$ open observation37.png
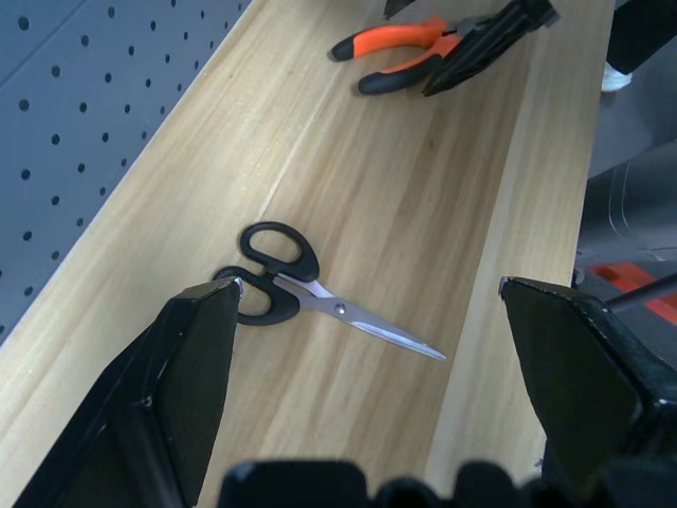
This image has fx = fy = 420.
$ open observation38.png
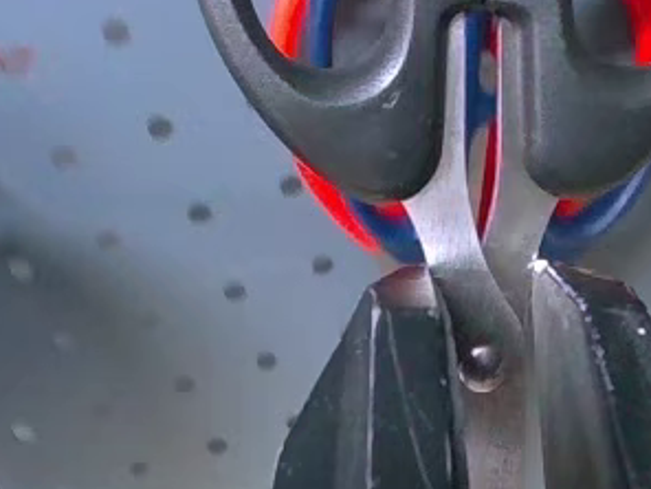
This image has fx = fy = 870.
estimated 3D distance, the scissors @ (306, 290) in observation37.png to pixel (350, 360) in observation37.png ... 1.9 in
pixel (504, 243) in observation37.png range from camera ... 10.4 in
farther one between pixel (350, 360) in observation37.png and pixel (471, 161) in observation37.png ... Pixel (471, 161) in observation37.png
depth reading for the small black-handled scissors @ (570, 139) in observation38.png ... 3.6 in
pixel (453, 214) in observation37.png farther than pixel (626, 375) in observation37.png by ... 8.3 in
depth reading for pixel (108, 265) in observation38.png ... 9.0 in
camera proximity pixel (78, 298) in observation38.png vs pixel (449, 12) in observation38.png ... Pixel (449, 12) in observation38.png
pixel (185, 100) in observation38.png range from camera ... 8.1 in
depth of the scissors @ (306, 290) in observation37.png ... 9.9 in
